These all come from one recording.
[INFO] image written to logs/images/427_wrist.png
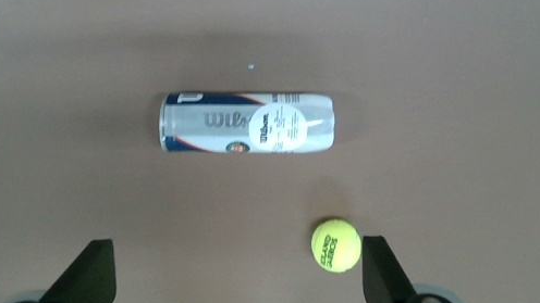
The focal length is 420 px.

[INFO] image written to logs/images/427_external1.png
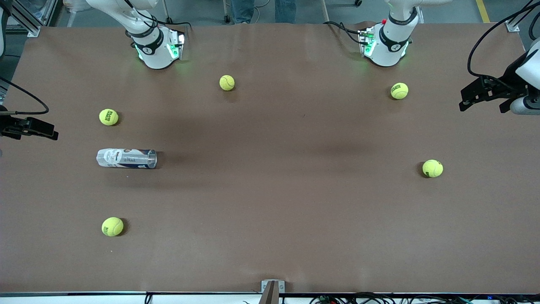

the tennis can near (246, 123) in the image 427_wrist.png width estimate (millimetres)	71
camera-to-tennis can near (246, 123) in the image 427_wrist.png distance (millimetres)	505
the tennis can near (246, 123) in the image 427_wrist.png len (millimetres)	210
